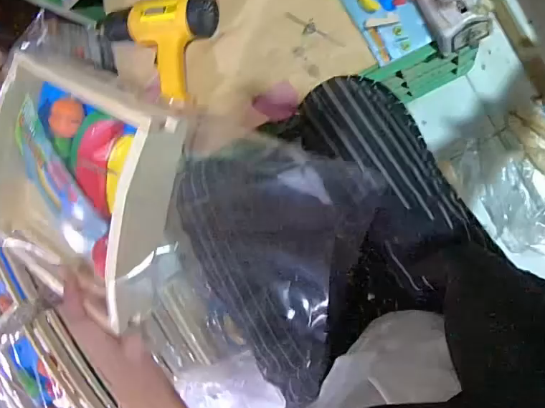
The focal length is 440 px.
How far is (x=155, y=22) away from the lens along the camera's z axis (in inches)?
25.23

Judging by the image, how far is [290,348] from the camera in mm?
529

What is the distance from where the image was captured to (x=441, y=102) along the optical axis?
837mm

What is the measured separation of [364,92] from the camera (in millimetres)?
531

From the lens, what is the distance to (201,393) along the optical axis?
3.571 feet

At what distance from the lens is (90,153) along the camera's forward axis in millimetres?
393

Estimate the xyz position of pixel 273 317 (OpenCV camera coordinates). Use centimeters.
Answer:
(-0.6, 14.1, 54.4)

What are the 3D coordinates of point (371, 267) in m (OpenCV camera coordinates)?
(0.117, 0.077, 0.523)

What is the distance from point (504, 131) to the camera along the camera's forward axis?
30.91 inches

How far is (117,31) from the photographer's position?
0.70 m

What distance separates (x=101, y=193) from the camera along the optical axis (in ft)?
1.30
